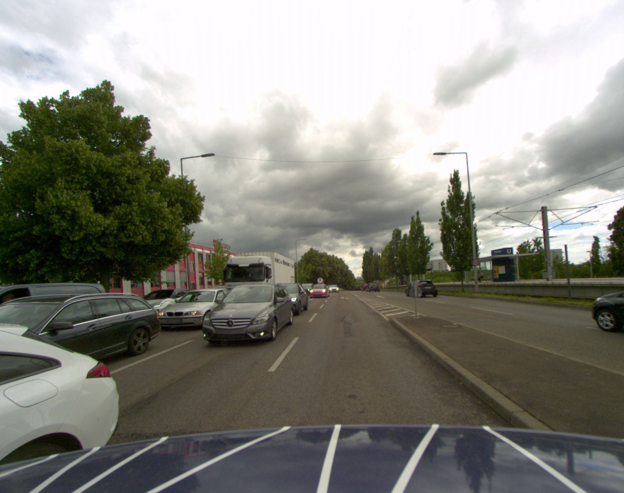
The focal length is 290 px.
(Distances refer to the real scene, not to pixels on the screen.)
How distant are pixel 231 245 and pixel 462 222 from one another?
42.7 metres

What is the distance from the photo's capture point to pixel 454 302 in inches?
666

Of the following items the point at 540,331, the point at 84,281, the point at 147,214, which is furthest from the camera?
the point at 84,281

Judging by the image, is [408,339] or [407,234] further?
[407,234]

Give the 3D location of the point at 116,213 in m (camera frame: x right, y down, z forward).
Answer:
(-8.41, -1.34, 13.76)

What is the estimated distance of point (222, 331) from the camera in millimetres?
6957

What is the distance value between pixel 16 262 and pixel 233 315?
38.4 ft

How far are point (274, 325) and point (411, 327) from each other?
4.06 metres

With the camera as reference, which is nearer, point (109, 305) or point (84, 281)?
point (109, 305)

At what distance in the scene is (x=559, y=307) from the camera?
1173 cm

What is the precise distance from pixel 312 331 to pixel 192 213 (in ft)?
40.6

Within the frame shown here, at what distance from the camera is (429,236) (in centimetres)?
3469

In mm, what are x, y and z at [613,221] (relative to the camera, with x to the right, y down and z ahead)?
(43113, -3640, 37892)

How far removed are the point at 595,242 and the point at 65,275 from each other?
50078mm

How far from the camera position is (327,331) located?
919 centimetres

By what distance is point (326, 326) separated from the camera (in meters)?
10.2

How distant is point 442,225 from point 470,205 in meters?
2.74

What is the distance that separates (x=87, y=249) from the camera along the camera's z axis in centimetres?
1298

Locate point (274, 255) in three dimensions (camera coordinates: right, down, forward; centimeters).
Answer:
(-233, 67, 1939)

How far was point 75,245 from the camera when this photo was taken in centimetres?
1301

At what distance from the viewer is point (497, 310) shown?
12280 millimetres

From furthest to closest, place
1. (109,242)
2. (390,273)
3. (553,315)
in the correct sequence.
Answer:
(390,273) > (109,242) > (553,315)

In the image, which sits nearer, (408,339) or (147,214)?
(408,339)
